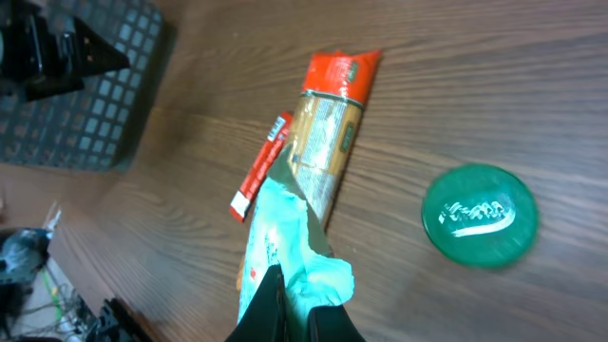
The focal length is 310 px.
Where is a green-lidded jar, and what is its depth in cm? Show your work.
Location: (480, 210)
Opposite edges: (480, 164), (480, 267)
Apparent size = 267 - 164 = 103 px
Physical size: about 6.3 cm
Depth = focal length * physical size / apparent size = 310 * 6.3 / 103 = 19.0 cm
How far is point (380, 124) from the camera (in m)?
0.332
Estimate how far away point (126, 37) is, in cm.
56.4
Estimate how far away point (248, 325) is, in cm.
6.0
